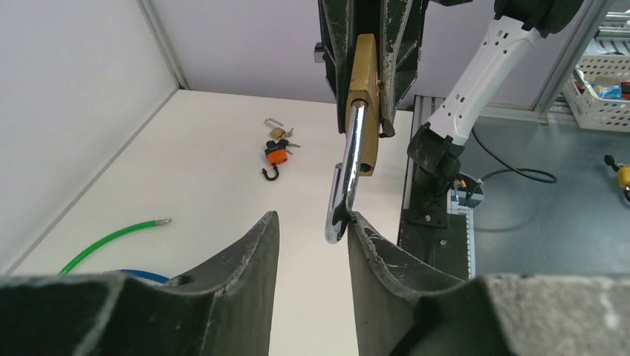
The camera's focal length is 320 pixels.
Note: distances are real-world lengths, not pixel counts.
The point at [486, 113] and the point at [345, 49] are 74.1 centimeters apart.
Measured from the camera, the point at [82, 35] is 70.3 centimeters away.
The point at [466, 84] has a depth from the camera of 50.2 centimeters.
The distance of the point at [342, 64] from the point at [406, 133] is about 62.6 centimeters.
As the crow flies, the point at [424, 281] to the point at [82, 35] is 90.2 centimeters.
In camera coordinates, the point at [345, 49] has a depth of 18.2 centimeters.
